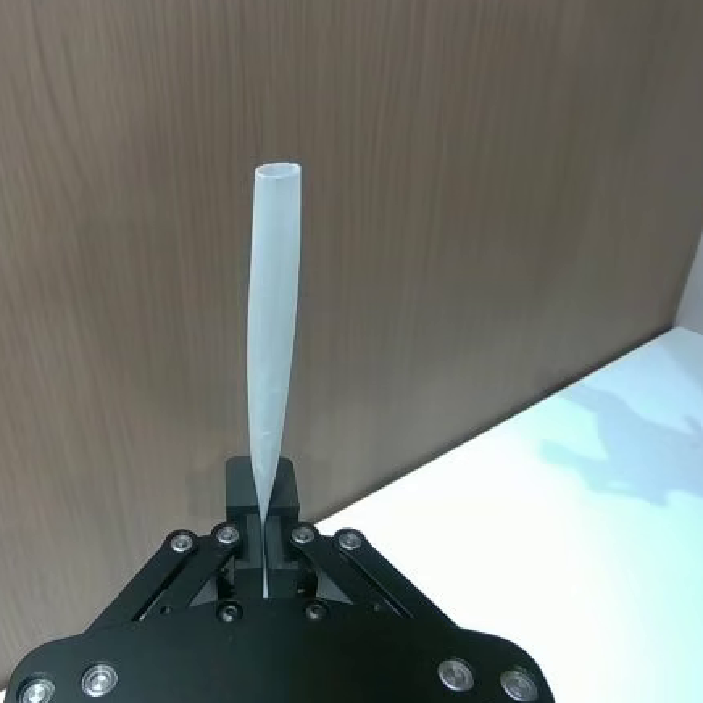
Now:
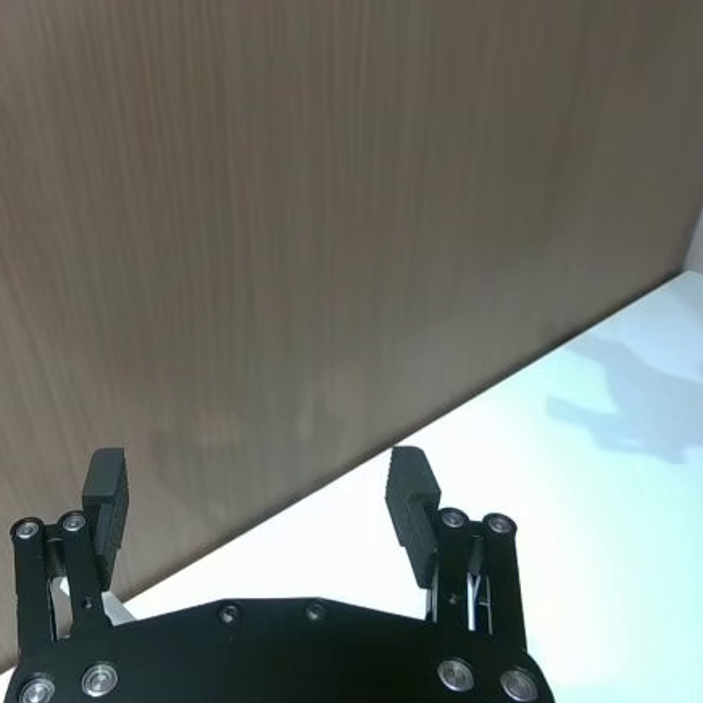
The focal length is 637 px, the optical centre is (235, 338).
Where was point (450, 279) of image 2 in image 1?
[453, 329]
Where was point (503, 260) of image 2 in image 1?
[502, 313]
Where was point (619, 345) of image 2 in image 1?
[611, 395]
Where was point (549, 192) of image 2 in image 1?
[544, 254]
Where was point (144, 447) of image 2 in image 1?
[178, 469]
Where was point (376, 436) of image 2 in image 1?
[384, 468]
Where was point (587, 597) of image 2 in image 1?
[571, 621]
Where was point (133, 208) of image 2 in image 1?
[182, 265]
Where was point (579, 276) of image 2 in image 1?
[574, 329]
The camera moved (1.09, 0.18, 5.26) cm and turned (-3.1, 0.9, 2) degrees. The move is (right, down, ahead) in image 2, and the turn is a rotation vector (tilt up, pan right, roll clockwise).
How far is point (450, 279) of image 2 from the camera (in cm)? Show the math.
Same point in image 1: (453, 329)
Lens distortion: small
Corrected for the turn = (453, 329) rotated by (3.1, -0.9, -2) degrees = (441, 287)
Disparity in x = 441 − 450 = -9 px, too small to triangulate
Depth by eye ≈ 45.2 cm
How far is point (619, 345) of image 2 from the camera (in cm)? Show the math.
Same point in image 1: (611, 395)
Lens distortion: small
Corrected for the turn = (611, 395) rotated by (3.1, -0.9, -2) degrees = (598, 347)
Disparity in x = 598 − 619 = -21 px
Pixels from centre = 598 − 235 = 363 px
Depth = (focal length × move right − pixels from centre × move ahead) ÷ disparity = (637 × 1.09 − 363 × 5.26) ÷ (-21) = (694.33 − 1909.38) ÷ (-21) = -1215.05 ÷ (-21) = 57.9 cm
